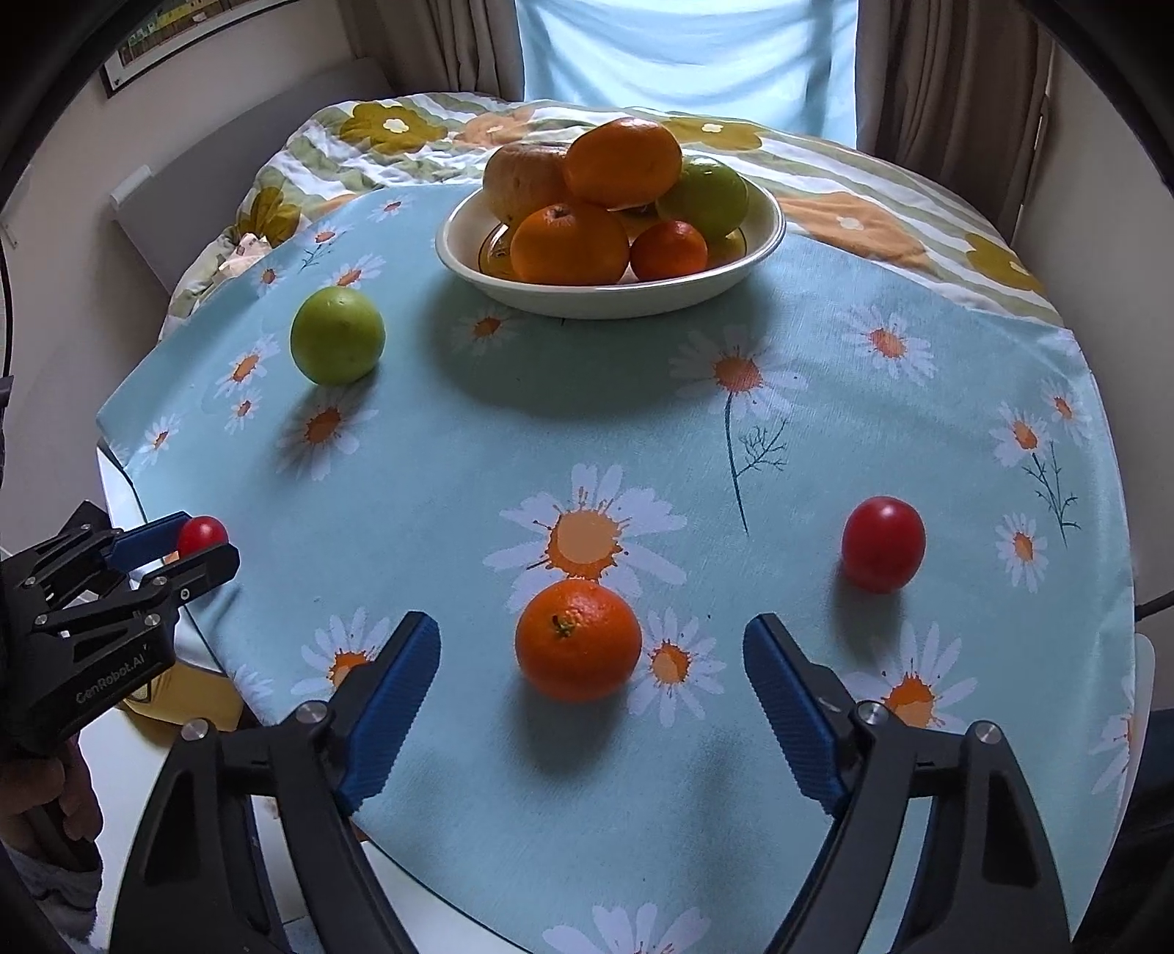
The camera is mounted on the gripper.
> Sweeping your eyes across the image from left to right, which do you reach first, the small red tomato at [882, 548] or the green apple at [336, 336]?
the green apple
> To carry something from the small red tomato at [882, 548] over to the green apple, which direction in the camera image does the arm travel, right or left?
left
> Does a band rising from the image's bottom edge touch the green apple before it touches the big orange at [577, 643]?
no
